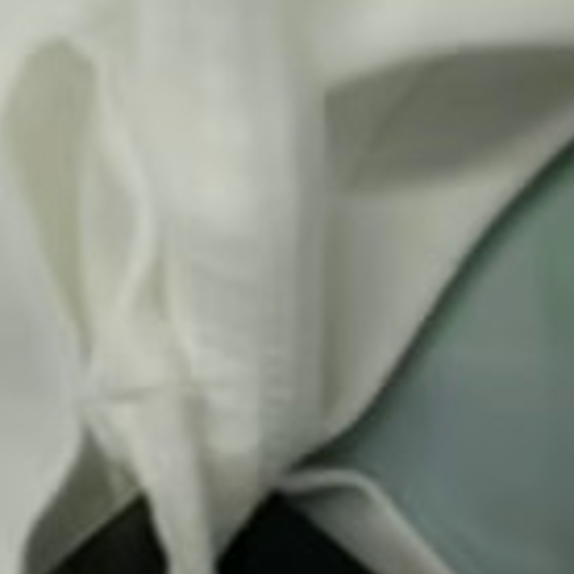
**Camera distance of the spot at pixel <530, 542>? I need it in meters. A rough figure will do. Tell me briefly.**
Approximately 0.14 metres.

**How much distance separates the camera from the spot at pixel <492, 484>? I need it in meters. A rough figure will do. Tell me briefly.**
Roughly 0.14 metres.

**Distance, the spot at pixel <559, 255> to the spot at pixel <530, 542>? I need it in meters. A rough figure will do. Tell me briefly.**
Around 0.04 metres.

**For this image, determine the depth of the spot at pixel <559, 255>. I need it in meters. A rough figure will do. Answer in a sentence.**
I'd say 0.13 metres.

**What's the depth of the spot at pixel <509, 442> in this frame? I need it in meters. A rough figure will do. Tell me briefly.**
Approximately 0.14 metres.

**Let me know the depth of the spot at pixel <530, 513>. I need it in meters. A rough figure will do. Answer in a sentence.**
I'd estimate 0.14 metres.

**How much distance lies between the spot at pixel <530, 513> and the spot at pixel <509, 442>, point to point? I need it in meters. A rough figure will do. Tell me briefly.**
Straight line: 0.01 metres.

